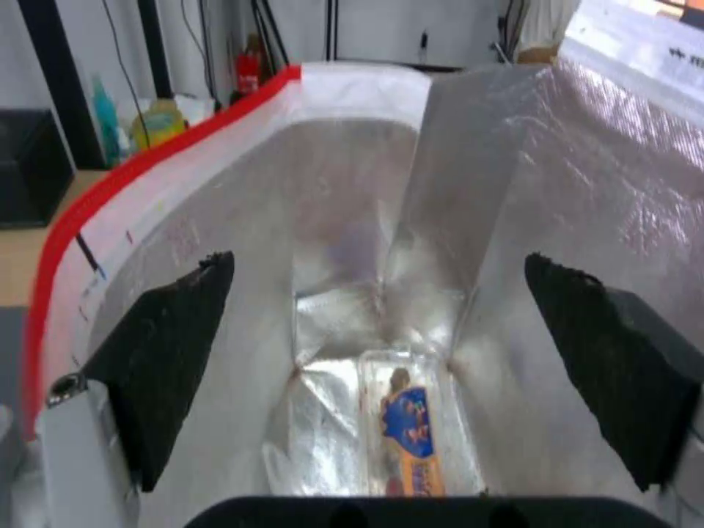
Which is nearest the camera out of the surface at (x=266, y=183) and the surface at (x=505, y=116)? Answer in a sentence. Of the surface at (x=266, y=183) and the surface at (x=505, y=116), the one in front from the camera's view is the surface at (x=266, y=183).
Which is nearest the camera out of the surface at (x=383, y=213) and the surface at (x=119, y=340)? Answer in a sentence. Of the surface at (x=383, y=213) and the surface at (x=119, y=340), the one in front from the camera's view is the surface at (x=119, y=340).
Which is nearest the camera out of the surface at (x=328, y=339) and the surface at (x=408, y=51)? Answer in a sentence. Of the surface at (x=328, y=339) and the surface at (x=408, y=51), the one in front from the camera's view is the surface at (x=328, y=339).
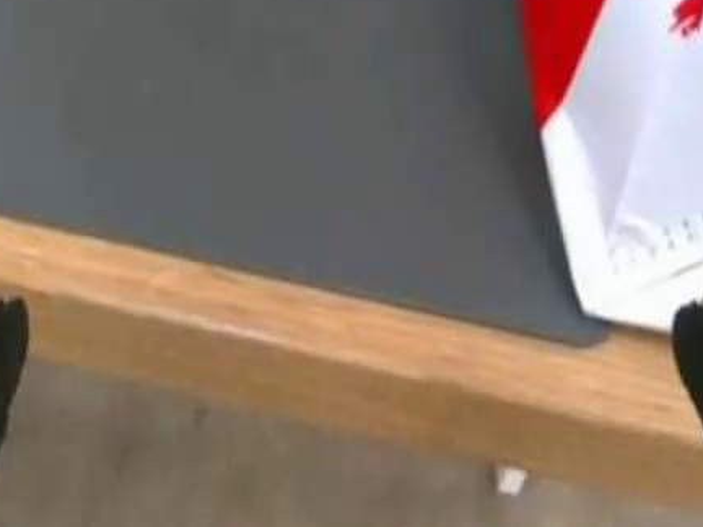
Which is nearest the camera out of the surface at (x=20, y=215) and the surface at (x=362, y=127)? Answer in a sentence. Of the surface at (x=20, y=215) and the surface at (x=362, y=127), the one in front from the camera's view is the surface at (x=20, y=215).
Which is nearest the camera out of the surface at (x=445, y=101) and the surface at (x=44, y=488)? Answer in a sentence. Of the surface at (x=445, y=101) and the surface at (x=44, y=488), the one in front from the camera's view is the surface at (x=445, y=101).
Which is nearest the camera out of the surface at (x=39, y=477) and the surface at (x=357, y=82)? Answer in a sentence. Of the surface at (x=39, y=477) and the surface at (x=357, y=82), the one in front from the camera's view is the surface at (x=357, y=82).
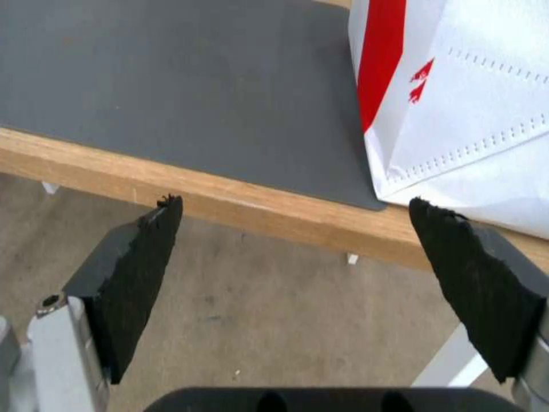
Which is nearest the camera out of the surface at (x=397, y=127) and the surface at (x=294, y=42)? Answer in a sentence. Of the surface at (x=397, y=127) and the surface at (x=294, y=42), the one in front from the camera's view is the surface at (x=397, y=127).
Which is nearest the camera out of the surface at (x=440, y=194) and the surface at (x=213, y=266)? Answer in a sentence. Of the surface at (x=440, y=194) and the surface at (x=213, y=266), the one in front from the camera's view is the surface at (x=440, y=194).
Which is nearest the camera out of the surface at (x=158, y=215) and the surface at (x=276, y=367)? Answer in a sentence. Of the surface at (x=158, y=215) and the surface at (x=276, y=367), the one in front from the camera's view is the surface at (x=158, y=215).
